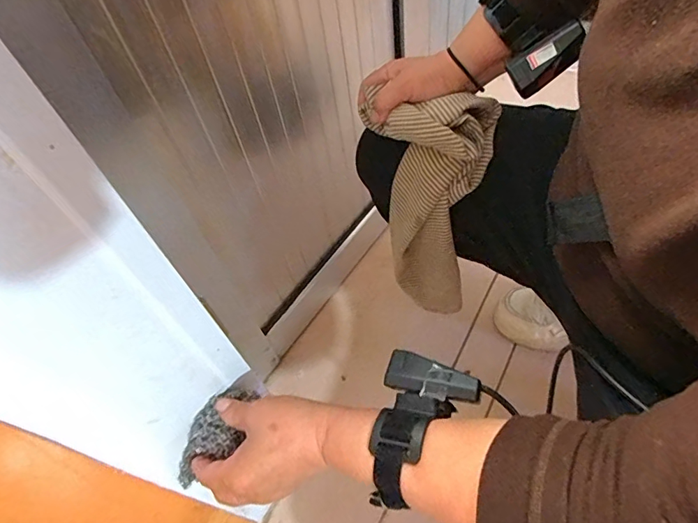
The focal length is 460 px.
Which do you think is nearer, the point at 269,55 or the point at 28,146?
the point at 28,146

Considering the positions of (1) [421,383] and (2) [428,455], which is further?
(1) [421,383]

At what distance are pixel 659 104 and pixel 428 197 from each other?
27.4cm

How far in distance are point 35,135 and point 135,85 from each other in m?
0.203

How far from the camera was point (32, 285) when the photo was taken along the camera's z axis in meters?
0.225

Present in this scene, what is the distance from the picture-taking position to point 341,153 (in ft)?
2.084

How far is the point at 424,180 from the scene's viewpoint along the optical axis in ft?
1.509

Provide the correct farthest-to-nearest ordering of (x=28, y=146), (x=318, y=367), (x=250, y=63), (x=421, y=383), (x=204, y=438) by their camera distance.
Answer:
(x=318, y=367) > (x=250, y=63) > (x=204, y=438) > (x=421, y=383) > (x=28, y=146)

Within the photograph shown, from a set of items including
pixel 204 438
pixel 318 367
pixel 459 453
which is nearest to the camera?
pixel 459 453

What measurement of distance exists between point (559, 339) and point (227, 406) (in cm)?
48.4

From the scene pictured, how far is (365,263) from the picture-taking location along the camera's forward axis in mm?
820

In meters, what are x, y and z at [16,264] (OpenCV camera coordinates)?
(-0.145, 0.001, 0.215)

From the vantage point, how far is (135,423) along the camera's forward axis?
0.326 meters

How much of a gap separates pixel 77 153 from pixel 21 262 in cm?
5.4

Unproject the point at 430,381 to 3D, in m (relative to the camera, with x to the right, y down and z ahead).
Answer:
(0.059, 0.086, 0.325)

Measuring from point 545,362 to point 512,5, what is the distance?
0.496 meters

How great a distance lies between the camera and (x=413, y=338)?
2.437 ft

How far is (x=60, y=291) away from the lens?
0.782ft

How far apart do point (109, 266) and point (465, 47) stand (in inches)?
13.91

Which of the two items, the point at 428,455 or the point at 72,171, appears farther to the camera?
the point at 428,455

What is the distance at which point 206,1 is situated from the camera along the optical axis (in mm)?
386

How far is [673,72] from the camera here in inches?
7.25

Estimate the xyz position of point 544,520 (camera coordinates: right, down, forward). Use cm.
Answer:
(9.8, 12.9, 22.4)
